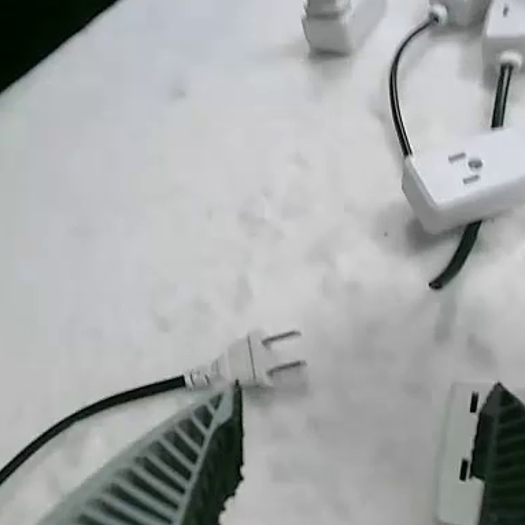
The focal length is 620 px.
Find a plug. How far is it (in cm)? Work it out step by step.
Location: (340, 19)
Edge pixels: (307, 1), (384, 7)
Size in the image = sqrt((384 - 307)**2 + (7 - 1)**2) = 77 px
Real size ~ 4.0 cm
Depth = focal length * real size / size in the image = 620 * 4.0 / 77 = 32.2 cm
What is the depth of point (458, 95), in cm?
28.6
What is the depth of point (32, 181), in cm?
35.4
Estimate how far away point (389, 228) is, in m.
0.26
